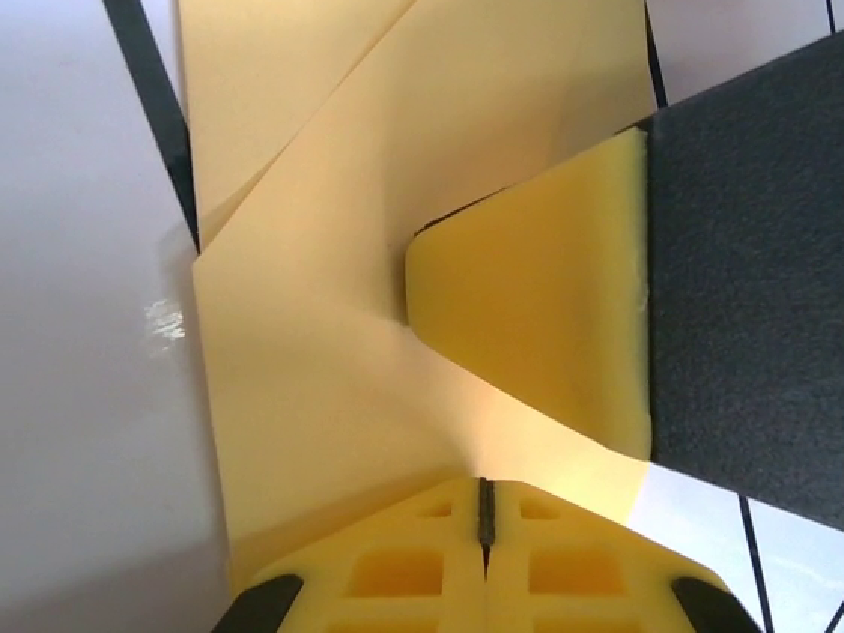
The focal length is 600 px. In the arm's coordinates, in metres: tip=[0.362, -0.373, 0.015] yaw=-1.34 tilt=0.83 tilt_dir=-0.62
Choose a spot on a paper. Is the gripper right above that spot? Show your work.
Paper: pixel (316, 319)
Going straight down, the gripper lands at: (468, 503)
Offset right in the picture ≈ -0.027 m
Offset up in the picture ≈ 0.030 m
Picture right, in the arm's axes = (cos(yaw), sin(yaw)) = (cos(-1.34), sin(-1.34)) = (0.229, -0.973)
Picture up, in the arm's axes = (-sin(yaw), cos(yaw)) = (0.973, 0.229)
Move = offset right · picture right + offset up · picture up = -0.027 · (0.229, -0.973) + 0.030 · (0.973, 0.229) = (0.023, 0.033) m
Target = tip + move = (0.362, -0.373) + (0.023, 0.033) = (0.385, -0.340) m
Length of the move = √(0.023² + 0.033²) = 0.040 m
Lined up (within 0.02 m)? 0.040 ≥ 0.02, so no
